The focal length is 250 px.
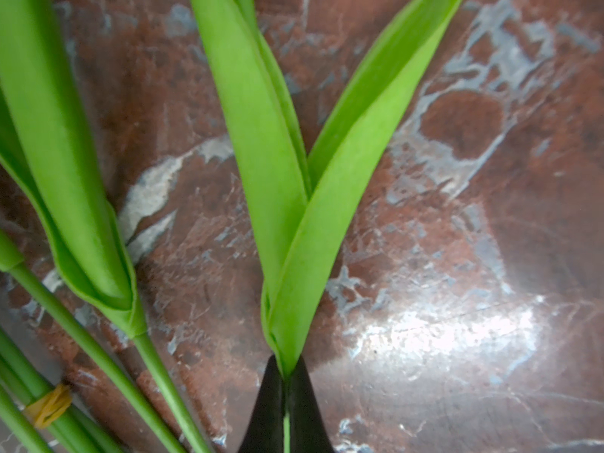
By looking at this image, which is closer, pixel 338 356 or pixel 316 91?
pixel 316 91

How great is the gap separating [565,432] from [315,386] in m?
0.09

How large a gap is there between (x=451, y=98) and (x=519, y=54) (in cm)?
1.7

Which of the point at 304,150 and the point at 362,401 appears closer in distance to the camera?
the point at 304,150

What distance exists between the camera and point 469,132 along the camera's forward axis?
0.07 meters

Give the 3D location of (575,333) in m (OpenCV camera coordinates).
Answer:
(0.085, 0.031, 0.084)

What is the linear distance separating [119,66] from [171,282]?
0.217 feet

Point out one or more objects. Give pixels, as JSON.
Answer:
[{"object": "yellow band", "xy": [49, 406]}]

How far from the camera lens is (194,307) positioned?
0.09m

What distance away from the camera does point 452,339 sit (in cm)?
8.8

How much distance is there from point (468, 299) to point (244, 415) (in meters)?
0.10

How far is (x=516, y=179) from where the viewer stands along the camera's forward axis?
73 mm

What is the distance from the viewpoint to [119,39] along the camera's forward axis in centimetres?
7.0

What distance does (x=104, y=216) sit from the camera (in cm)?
7.5

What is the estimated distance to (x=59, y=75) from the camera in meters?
0.06

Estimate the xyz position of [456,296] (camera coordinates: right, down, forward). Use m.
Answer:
(0.049, 0.021, 0.084)

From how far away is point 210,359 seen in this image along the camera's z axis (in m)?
0.10
